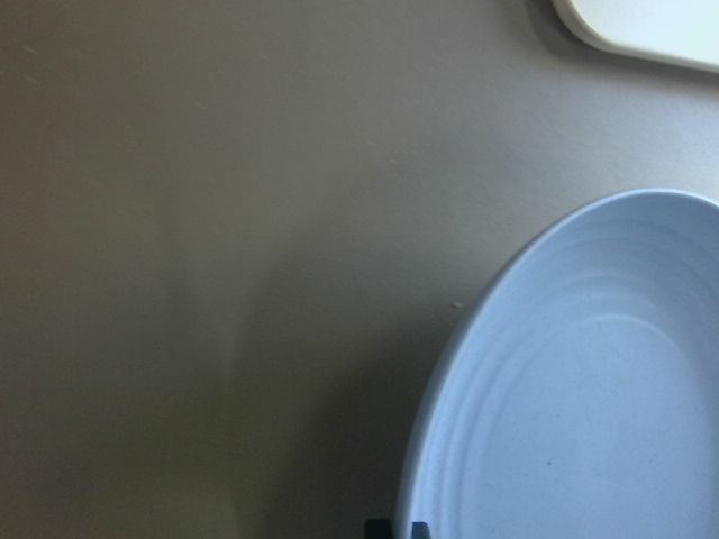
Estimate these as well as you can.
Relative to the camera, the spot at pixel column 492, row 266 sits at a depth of 229 mm.
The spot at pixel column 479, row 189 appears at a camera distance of 229 mm.
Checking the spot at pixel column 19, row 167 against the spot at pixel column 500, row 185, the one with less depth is the spot at pixel column 19, row 167.
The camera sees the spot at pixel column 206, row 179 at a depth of 181 mm.
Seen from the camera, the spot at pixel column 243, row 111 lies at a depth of 188 mm.
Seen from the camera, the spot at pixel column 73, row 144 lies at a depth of 165 mm.
